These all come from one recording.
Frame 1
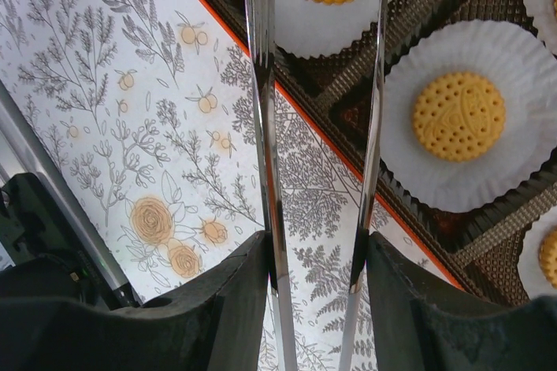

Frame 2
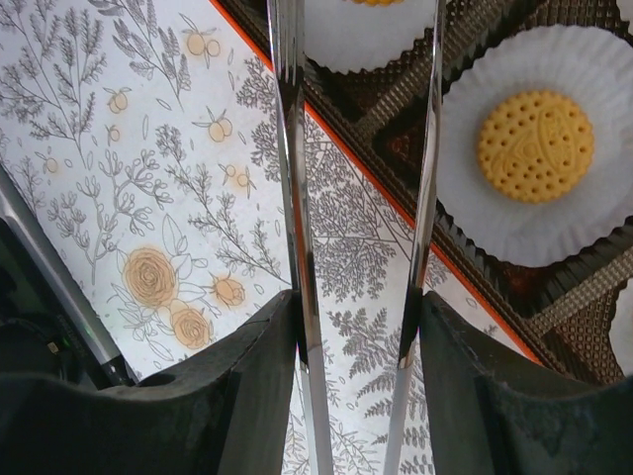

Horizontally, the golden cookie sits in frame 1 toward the right.
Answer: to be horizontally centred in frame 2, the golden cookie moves left.
